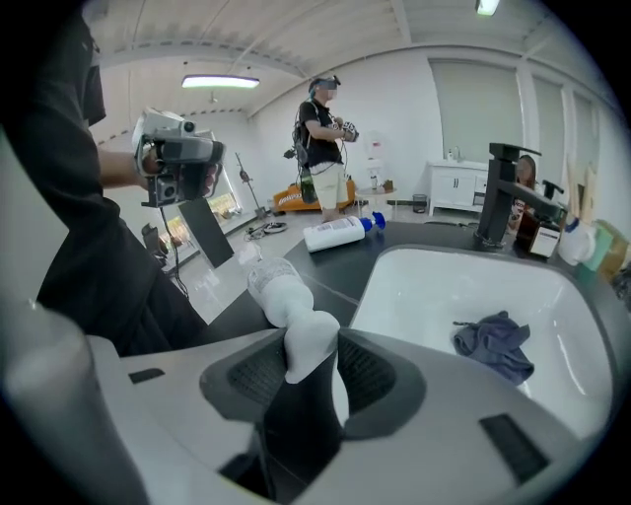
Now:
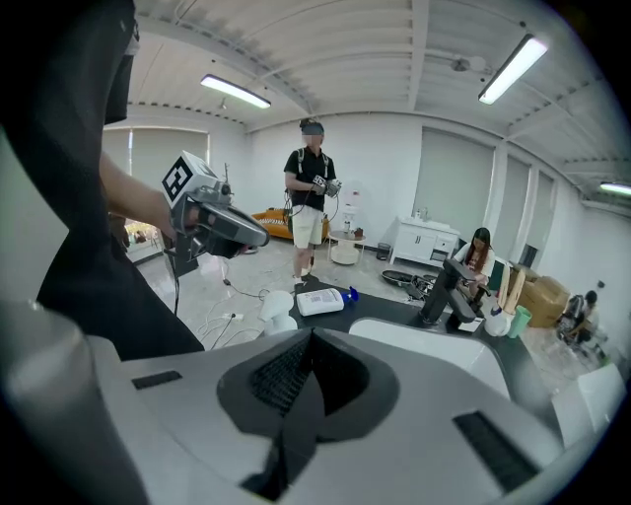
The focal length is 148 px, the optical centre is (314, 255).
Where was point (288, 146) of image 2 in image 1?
[292, 116]
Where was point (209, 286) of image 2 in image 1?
[245, 268]
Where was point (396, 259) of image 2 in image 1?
[436, 210]
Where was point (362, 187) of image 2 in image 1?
[382, 137]
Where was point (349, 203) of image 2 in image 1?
[372, 157]
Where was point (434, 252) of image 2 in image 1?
[476, 195]
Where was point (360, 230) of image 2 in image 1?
[389, 182]
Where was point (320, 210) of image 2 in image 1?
[340, 163]
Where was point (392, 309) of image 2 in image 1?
[436, 233]
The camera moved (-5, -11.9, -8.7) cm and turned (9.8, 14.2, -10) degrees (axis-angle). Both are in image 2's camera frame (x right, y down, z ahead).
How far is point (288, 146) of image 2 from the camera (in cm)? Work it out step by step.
Same point in image 1: (292, 116)
Lens distortion: too large to triangulate
Estimated depth ≈ 284.4 cm
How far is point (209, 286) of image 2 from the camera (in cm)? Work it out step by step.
Same point in image 1: (245, 268)
Lens distortion: too large to triangulate
Estimated depth ≈ 156.2 cm
